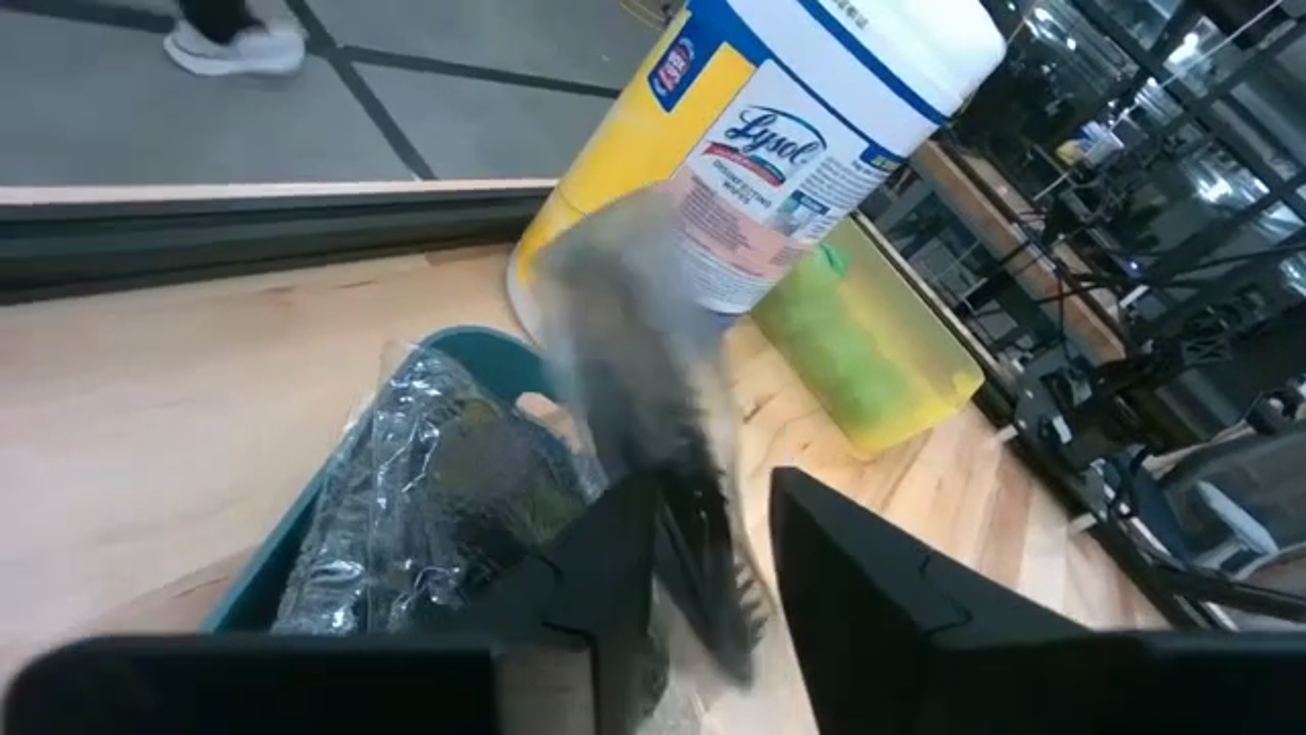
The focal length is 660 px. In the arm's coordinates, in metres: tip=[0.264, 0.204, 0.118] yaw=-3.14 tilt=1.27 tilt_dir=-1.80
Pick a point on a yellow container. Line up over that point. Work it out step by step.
Yellow container: at (886, 368)
Spot straight below the gripper: (701, 503)
Error right in the picture ~ 0.223 m
Error up in the picture ~ 0.253 m
Picture right, in the arm's axes = (cos(yaw), sin(yaw)) = (cos(-3.14), sin(-3.14)) = (-1.000, -0.002)
Picture up, in the arm's axes = (-sin(yaw), cos(yaw)) = (0.002, -1.000)
Move = error right * picture right + error up * picture up = 0.223 * (-1.000, -0.002) + 0.253 * (0.002, -1.000) = (-0.222, -0.253) m
New position = tip + move = (0.264, 0.204) + (-0.222, -0.253) = (0.042, -0.049) m
Length of the move = sqrt((-0.222)**2 + (-0.253)**2) = 0.337 m
Lined up before moving (within 0.02 m)? 0.337 >= 0.02, so no
